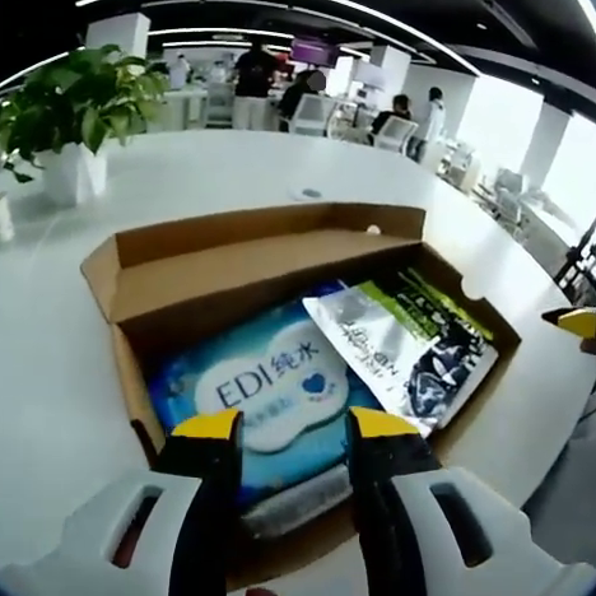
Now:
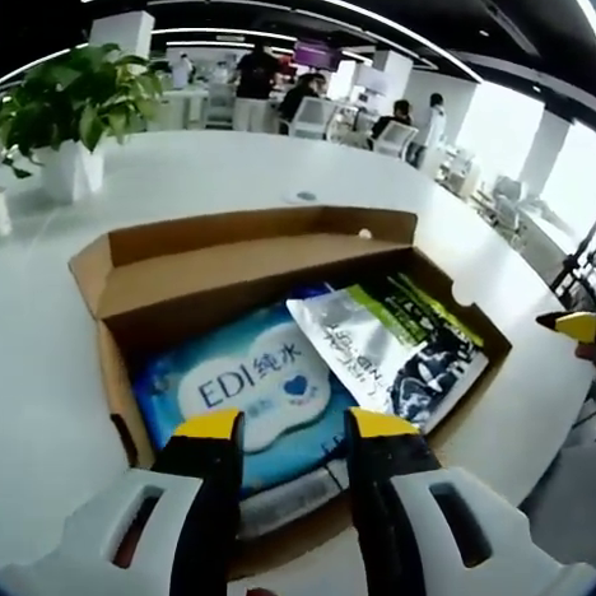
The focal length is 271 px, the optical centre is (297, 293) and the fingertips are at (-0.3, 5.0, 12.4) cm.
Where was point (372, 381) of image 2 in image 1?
[389, 376]
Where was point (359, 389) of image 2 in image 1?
[378, 384]
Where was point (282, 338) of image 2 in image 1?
[298, 336]
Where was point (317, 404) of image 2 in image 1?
[335, 401]
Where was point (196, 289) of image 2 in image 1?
[213, 290]
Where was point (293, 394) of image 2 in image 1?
[312, 391]
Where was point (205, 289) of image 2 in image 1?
[221, 289]
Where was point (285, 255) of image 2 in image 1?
[295, 252]
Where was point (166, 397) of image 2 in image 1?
[182, 399]
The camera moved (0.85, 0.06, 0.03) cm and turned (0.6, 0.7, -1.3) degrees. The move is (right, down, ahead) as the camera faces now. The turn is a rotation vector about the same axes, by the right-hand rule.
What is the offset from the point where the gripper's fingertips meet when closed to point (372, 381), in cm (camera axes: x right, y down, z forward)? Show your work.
Match in image 1: (389, 376)
Lens distortion: too large to triangulate
Depth by eye ≈ 15.7 cm
Right of the camera ≈ 4.7 cm
Down from the camera ≈ 5.5 cm
Offset = (right, down, depth) − fingertips = (4.7, 5.5, 15.7) − (-0.3, 5.0, 12.4) = (5.0, 0.5, 3.3) cm
Would the fingertips close on that exact spot? no
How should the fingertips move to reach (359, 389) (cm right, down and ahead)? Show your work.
Match in image 1: (378, 384)
Lens distortion: too large to triangulate
Depth by eye ≈ 15.0 cm
Right of the camera ≈ 3.7 cm
Down from the camera ≈ 5.7 cm
Offset = (right, down, depth) − fingertips = (3.7, 5.7, 15.0) − (-0.3, 5.0, 12.4) = (4.0, 0.7, 2.6) cm
Would the fingertips close on that exact spot? no
